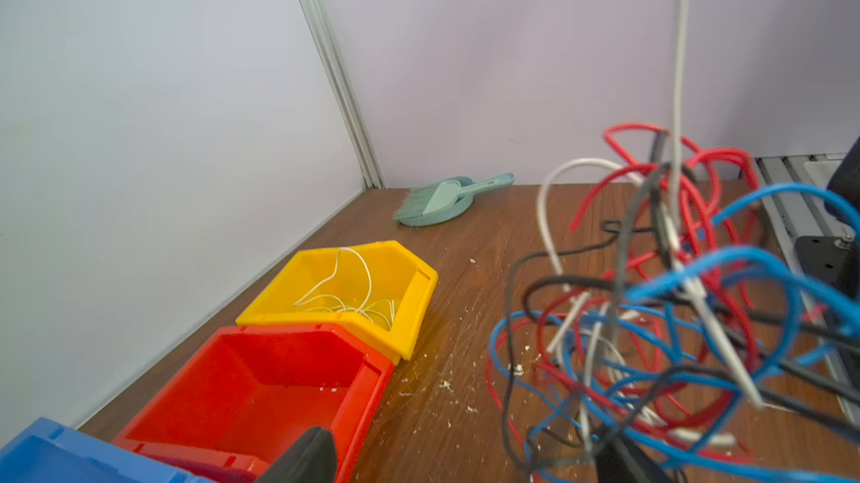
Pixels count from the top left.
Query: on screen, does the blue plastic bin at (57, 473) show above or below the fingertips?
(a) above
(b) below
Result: b
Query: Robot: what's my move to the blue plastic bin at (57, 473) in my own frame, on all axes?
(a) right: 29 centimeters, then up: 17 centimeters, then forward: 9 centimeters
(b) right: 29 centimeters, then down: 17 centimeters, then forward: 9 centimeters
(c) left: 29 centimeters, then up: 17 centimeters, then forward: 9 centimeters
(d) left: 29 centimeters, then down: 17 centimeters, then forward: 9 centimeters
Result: d
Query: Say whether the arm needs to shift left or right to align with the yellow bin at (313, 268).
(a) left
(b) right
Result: a
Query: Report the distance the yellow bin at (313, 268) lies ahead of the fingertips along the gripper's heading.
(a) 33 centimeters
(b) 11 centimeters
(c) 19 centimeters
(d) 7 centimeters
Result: a
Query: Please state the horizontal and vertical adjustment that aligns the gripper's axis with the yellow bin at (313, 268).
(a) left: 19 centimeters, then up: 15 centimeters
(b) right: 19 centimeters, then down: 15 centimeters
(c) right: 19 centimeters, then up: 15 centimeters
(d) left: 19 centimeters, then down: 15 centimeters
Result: d
